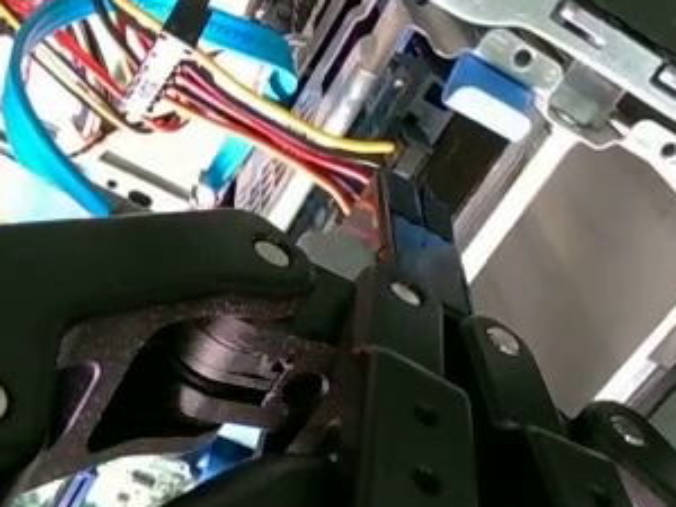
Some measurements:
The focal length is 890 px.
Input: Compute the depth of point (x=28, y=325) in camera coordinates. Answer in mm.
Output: 79 millimeters or so.
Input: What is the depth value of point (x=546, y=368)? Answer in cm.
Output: Somewhere near 25.8 centimeters.
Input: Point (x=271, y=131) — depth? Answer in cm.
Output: The camera is 16.8 centimeters from point (x=271, y=131).
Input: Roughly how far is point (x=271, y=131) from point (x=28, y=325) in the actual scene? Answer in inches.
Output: I get 3.7 inches.
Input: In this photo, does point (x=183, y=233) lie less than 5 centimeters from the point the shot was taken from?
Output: no
